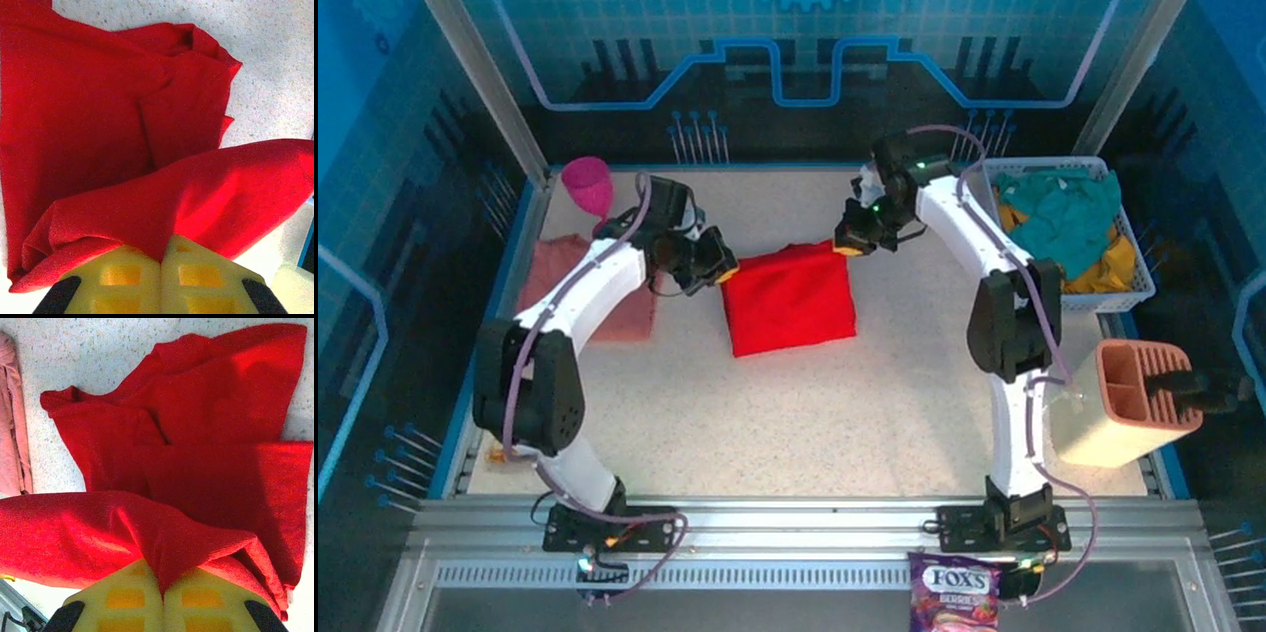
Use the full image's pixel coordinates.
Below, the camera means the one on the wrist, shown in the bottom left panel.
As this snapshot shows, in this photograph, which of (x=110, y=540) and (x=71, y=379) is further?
(x=71, y=379)

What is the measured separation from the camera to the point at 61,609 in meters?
0.060

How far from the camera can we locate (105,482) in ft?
0.920

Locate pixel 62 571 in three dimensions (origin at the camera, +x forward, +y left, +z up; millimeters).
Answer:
(177, 66, -67)

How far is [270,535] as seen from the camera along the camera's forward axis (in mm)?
190

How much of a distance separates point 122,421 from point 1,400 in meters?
0.219

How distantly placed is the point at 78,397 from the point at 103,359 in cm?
5.2

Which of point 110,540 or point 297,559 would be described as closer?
point 110,540

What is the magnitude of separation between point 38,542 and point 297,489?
7.22 inches

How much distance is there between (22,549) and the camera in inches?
7.16

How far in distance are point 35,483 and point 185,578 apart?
0.383 meters

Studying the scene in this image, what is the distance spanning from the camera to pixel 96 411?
252 mm

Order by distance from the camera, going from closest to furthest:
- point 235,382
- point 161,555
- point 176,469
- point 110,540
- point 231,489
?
1. point 161,555
2. point 110,540
3. point 235,382
4. point 231,489
5. point 176,469

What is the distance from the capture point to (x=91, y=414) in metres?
0.257

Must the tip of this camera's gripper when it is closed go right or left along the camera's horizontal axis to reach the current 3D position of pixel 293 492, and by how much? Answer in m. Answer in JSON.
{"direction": "right", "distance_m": 0.093}

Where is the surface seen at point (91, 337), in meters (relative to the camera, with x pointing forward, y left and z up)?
(0.258, 0.066, 0.139)

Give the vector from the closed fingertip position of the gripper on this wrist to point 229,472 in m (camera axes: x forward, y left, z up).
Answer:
(0.102, -0.053, 0.038)

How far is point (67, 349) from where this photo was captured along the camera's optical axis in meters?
0.283

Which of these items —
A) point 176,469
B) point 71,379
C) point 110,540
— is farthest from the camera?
point 71,379

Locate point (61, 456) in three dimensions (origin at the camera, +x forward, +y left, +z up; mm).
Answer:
(341, 126, 25)

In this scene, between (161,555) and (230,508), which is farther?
(230,508)

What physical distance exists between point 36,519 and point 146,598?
0.442 feet

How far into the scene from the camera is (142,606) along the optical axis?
6.4 centimetres

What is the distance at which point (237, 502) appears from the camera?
0.197m

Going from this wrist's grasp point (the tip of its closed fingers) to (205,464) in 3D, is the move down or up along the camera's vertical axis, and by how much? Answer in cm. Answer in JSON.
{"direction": "up", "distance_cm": 4.4}

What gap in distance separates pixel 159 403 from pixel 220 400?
4.9 centimetres

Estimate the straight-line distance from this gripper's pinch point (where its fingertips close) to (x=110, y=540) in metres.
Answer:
0.062
